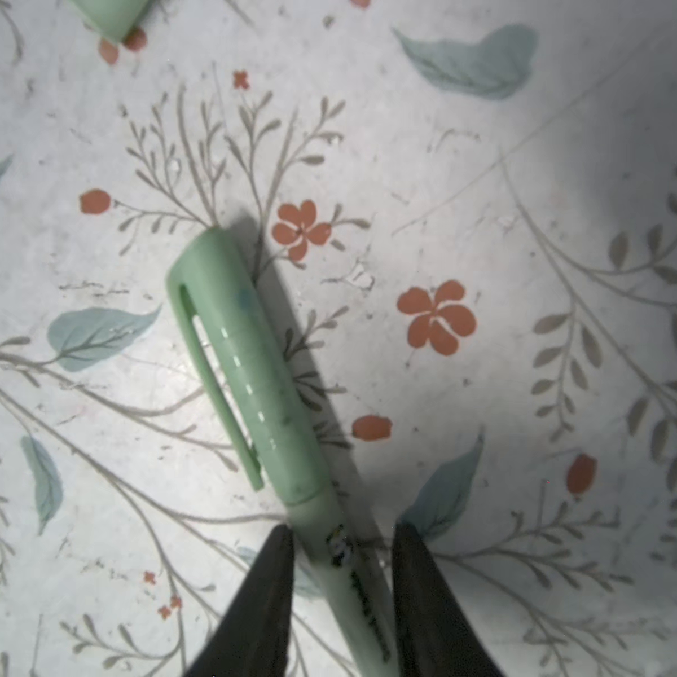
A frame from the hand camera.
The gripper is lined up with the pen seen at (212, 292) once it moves 3 cm left and 6 cm up.
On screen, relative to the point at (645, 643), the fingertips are higher.
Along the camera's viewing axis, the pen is 8 cm out.
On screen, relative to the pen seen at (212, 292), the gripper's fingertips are lower.
